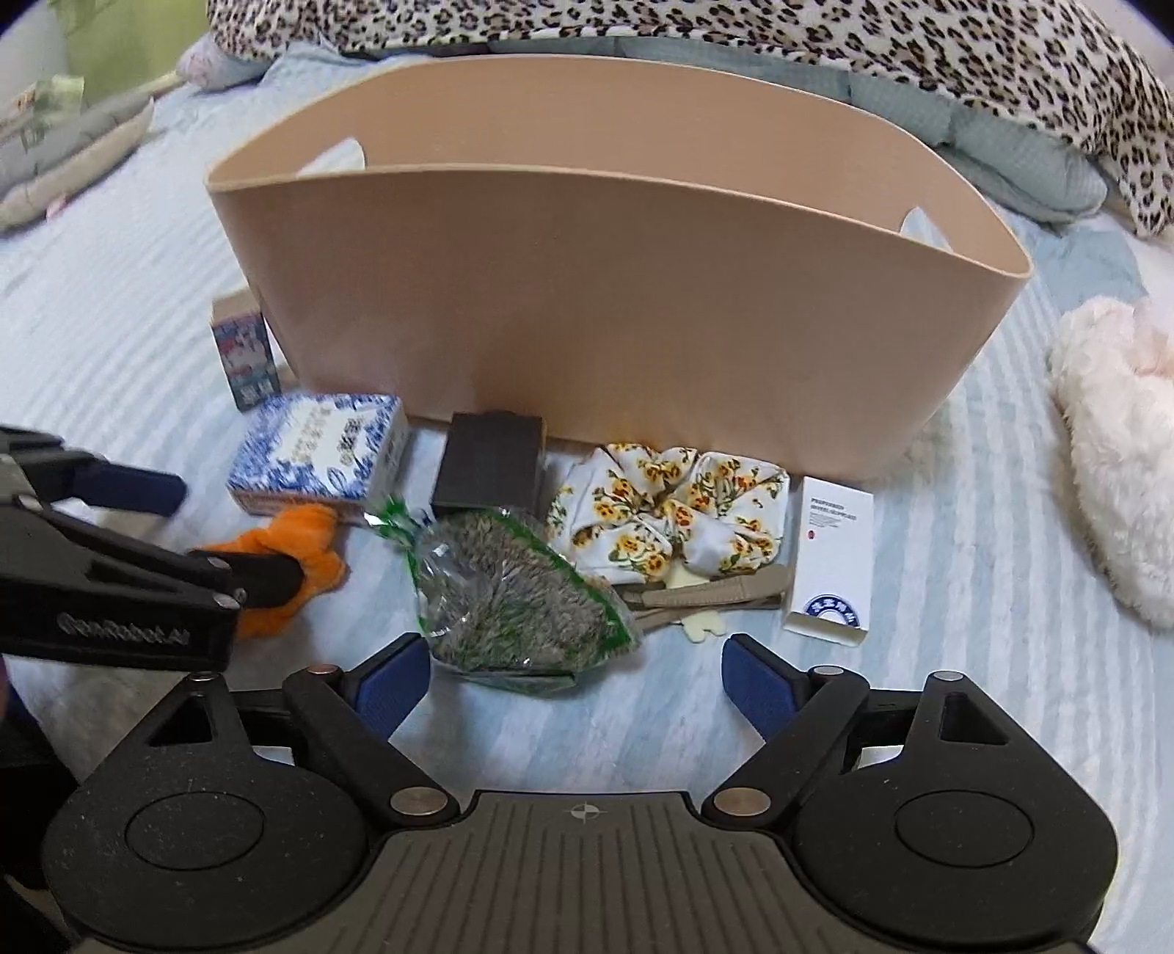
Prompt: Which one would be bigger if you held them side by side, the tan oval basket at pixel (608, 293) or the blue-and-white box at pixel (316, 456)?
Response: the tan oval basket

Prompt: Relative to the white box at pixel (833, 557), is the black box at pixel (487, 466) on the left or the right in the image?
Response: left

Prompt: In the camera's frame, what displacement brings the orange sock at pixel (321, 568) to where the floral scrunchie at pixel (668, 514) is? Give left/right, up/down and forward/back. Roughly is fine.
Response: right by 5 inches, then up by 1 inch, then forward by 0 inches

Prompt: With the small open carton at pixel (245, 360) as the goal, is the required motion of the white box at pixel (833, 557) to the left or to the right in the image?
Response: left

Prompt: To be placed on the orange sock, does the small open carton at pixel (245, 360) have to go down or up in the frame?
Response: down

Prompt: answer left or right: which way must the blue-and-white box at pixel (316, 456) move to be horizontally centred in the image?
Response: right

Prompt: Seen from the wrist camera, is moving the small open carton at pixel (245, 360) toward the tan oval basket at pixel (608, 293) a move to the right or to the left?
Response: right

